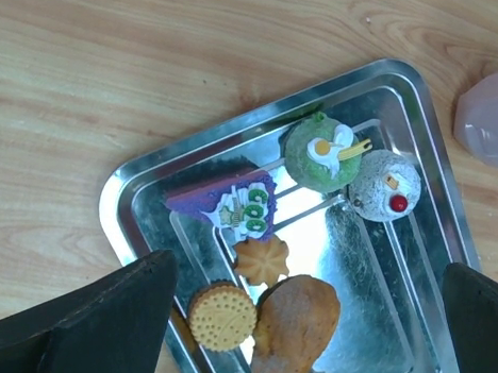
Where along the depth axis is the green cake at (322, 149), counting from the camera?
31.2 centimeters.
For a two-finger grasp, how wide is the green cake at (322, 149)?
5.5 centimeters.
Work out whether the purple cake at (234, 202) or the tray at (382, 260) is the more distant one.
The tray.
